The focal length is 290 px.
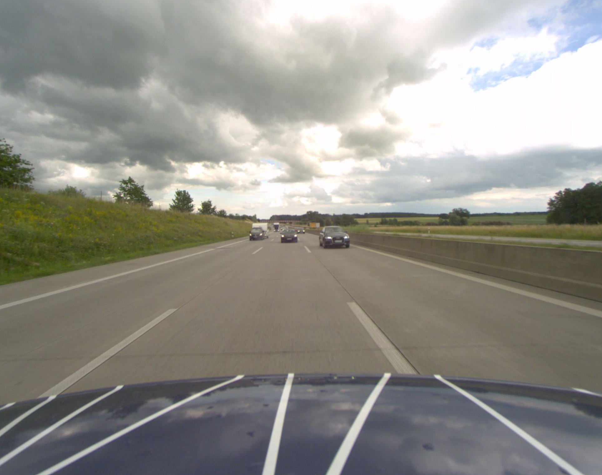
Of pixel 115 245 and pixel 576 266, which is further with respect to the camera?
pixel 115 245

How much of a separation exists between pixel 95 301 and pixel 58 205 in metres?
23.3

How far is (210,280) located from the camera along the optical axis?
9368 millimetres

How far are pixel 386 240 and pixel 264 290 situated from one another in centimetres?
1162

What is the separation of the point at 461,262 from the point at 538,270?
288 centimetres

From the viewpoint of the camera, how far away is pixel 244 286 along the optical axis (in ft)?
27.0

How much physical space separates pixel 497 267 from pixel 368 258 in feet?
21.7

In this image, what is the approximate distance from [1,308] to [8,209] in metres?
17.2

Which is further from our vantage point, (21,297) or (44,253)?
(44,253)

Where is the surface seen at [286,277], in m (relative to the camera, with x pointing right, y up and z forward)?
(-0.50, -1.33, 9.44)

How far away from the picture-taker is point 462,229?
4795 cm

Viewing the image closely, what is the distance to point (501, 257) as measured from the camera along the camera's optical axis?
7869 mm

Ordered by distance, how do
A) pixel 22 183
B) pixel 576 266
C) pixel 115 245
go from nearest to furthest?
pixel 576 266, pixel 115 245, pixel 22 183

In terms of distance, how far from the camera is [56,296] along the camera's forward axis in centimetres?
737

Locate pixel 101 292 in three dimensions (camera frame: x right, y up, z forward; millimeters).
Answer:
(-5629, -1536, 7872)

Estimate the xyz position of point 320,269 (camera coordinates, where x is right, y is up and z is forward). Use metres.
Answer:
(0.74, -1.22, 11.04)

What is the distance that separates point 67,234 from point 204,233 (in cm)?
2653

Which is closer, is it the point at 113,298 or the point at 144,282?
the point at 113,298

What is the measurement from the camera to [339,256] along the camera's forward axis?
15.4 metres

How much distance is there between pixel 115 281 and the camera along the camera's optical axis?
9429 mm

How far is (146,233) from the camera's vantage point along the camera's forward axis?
2850cm

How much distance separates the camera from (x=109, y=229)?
24.6 meters

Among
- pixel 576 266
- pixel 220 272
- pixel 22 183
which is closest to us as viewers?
pixel 576 266
